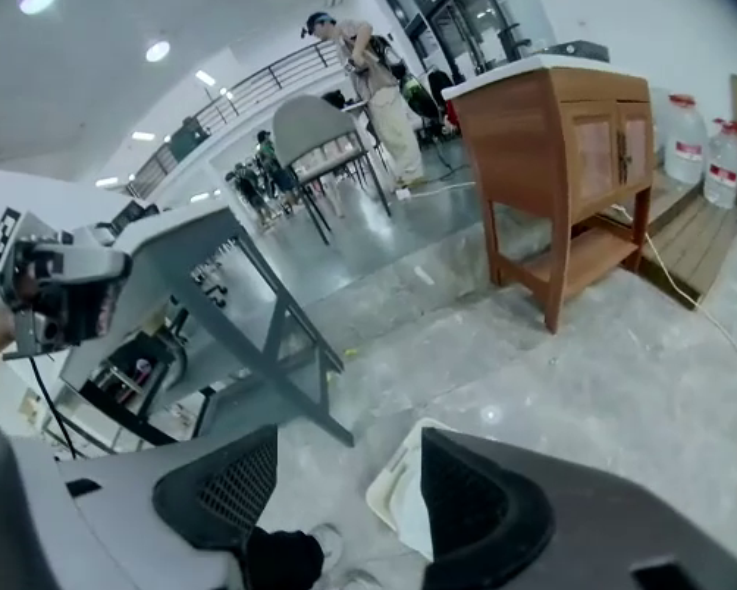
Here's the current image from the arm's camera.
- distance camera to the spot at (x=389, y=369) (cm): 84.0
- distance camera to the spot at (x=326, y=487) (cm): 54.4
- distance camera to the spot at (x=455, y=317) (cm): 90.9
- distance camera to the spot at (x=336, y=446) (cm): 65.4
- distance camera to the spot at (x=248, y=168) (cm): 500.0
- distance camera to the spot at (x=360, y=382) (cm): 84.4
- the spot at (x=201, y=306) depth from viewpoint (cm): 32.7
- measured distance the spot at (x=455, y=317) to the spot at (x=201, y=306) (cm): 88.5
